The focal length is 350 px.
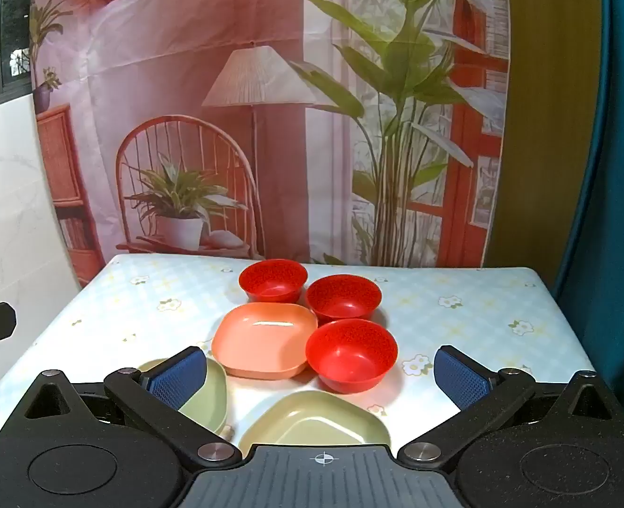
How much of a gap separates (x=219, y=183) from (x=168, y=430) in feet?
2.46

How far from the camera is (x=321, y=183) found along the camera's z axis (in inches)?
28.21

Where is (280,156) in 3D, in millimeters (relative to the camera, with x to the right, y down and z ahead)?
(-65, -201, 705)

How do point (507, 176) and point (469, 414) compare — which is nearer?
point (469, 414)

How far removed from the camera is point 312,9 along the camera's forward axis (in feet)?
1.78

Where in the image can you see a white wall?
[2, 218]

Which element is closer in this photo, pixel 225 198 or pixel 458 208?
pixel 458 208

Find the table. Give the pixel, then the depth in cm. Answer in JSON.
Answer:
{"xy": [477, 313], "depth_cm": 54.3}

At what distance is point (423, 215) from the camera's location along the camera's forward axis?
0.69m

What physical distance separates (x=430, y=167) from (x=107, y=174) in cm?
79.8

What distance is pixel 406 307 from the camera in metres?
0.58

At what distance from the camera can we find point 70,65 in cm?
67.0

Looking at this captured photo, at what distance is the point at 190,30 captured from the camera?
59.9cm

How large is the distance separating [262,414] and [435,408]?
0.706 ft

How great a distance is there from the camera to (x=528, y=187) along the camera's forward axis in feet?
2.14

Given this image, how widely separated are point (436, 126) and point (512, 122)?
0.17 m

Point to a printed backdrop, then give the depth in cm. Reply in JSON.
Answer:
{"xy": [242, 101], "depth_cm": 66.0}

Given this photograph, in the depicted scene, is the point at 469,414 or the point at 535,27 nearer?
the point at 469,414

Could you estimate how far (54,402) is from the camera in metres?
0.07

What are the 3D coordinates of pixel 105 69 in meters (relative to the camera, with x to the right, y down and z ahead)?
(-0.511, -0.457, 0.667)

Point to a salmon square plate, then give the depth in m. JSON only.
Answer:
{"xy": [263, 340], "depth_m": 0.515}
